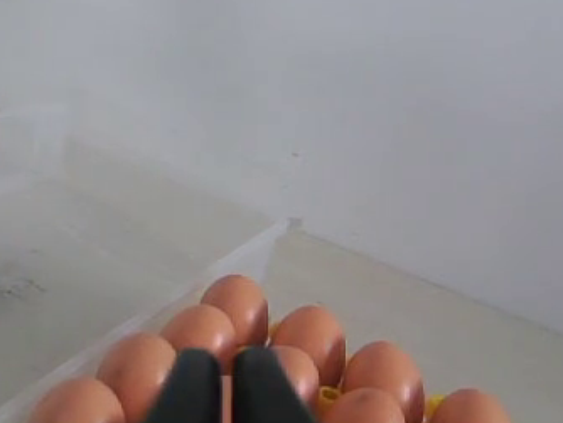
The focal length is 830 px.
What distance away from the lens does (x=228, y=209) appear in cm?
67.3

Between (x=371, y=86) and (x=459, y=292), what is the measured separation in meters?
0.182

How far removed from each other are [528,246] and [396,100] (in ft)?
0.492

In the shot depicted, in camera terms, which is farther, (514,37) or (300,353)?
(514,37)

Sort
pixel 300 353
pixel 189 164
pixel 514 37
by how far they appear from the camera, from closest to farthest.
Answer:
pixel 300 353
pixel 514 37
pixel 189 164

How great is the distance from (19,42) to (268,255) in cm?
33.2

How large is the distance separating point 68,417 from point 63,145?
448mm

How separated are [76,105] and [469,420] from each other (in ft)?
1.684

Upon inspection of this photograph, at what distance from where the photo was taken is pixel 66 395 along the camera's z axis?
330 mm

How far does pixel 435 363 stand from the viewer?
0.584 meters

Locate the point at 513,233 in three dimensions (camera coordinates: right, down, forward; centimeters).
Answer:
(17.7, 1.6, 64.8)

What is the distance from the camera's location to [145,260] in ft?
2.004

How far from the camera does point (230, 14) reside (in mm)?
674

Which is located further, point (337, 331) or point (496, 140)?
point (496, 140)

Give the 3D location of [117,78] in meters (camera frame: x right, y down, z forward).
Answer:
(-0.148, -0.120, 0.740)

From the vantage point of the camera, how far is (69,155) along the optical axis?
0.729 meters

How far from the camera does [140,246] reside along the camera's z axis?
2.060ft

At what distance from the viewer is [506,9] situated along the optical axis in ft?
1.925

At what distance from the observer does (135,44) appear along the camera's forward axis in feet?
2.362

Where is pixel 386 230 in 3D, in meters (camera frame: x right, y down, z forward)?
(0.086, 0.015, 0.690)

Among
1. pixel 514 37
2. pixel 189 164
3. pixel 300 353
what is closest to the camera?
pixel 300 353

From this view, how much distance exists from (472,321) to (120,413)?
15.29 inches

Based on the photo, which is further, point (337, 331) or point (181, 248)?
point (181, 248)
